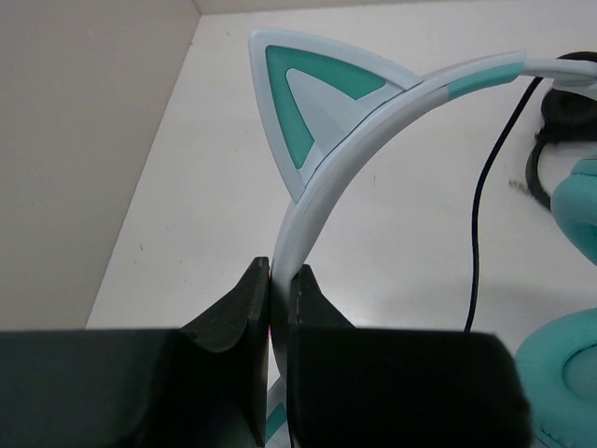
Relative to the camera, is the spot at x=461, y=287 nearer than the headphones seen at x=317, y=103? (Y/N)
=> N
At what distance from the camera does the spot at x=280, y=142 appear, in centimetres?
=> 11.3 cm
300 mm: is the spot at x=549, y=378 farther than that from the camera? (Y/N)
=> N
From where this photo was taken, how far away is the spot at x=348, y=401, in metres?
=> 0.031 m
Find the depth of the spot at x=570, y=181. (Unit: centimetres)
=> 14.4 cm
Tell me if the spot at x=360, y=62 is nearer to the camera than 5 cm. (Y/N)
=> N
